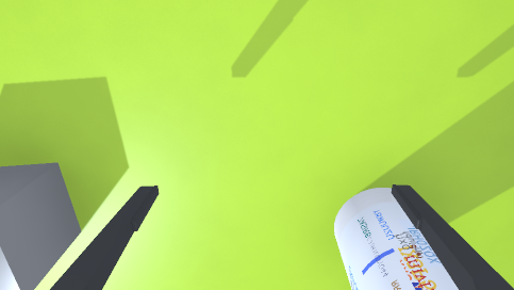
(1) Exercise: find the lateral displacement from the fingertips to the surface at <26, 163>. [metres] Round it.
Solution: Left: 0.14 metres.
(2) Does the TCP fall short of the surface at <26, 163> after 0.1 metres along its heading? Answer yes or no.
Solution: No.
